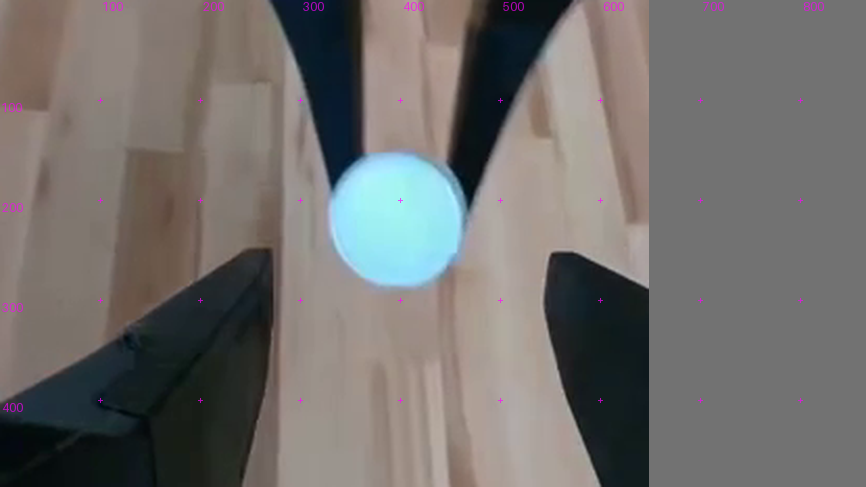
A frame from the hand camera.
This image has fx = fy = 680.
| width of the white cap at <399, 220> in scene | 0.025 m |
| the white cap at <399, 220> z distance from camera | 0.126 m |
